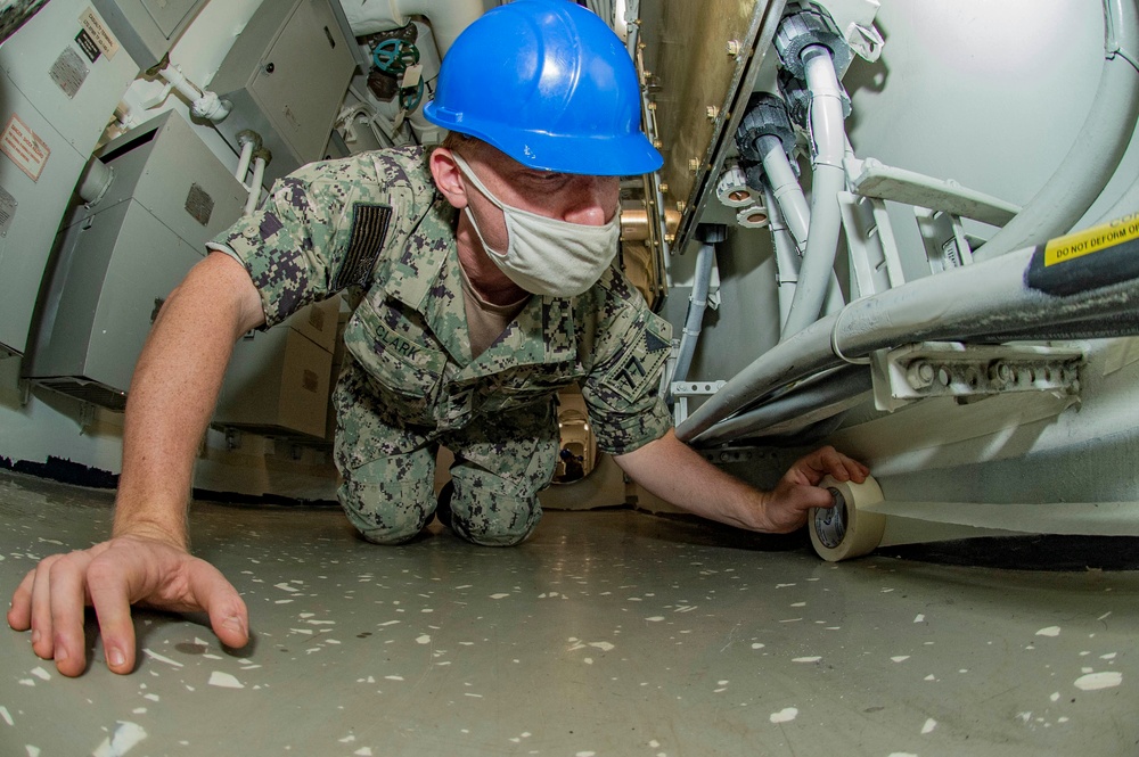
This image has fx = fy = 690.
Query: Find the real distance, not the image one, between the roll of masking tape seen at (846, 520) and the electrical panel cabinet seen at (128, 257).
Result: Around 50.6in, point to point.
Query: In this picture, how far from the camera is the spot at (155, 166)?
Result: Its depth is about 51.3in.
Query: Let me check the distance from the man in camouflage uniform seen at (436, 352) to the camouflage trousers seen at (475, 474).
Result: About 14.7in apart.
Query: Depth of the camouflage trousers seen at (475, 474) from the viewer?
Result: Close to 48.6in.
Query: When you look at this picture and think about how far things are from the camera, which would you say is nearer, the man in camouflage uniform seen at (436, 352) or the white face mask seen at (547, 247)?
Result: Pretty sure it's the white face mask.
Query: Q: distance between the spot at (85, 212) and the white face mask seen at (547, 247)?
Result: roughly 42.5in
Query: which one is more distant the electrical panel cabinet seen at (128, 257) or the roll of masking tape seen at (846, 520)
Result: The electrical panel cabinet is further.
